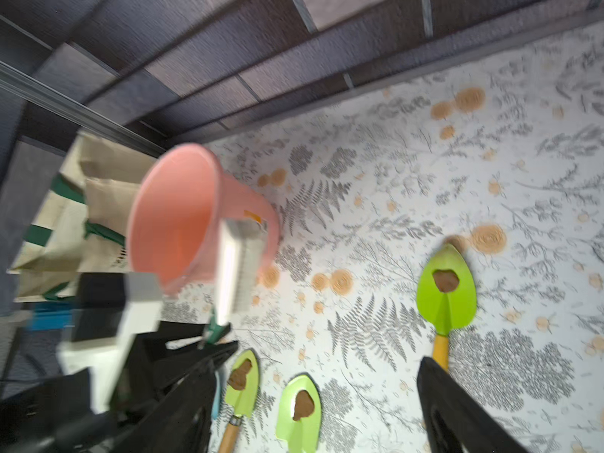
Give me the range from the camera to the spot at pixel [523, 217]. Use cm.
31.1 cm

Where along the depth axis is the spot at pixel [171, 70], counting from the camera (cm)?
52.5 cm

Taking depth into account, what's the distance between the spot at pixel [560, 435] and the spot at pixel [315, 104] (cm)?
58.7 cm

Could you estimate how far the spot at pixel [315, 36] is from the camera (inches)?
17.1 in

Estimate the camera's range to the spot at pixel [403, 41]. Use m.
0.422 m

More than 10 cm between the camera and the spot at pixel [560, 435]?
yes

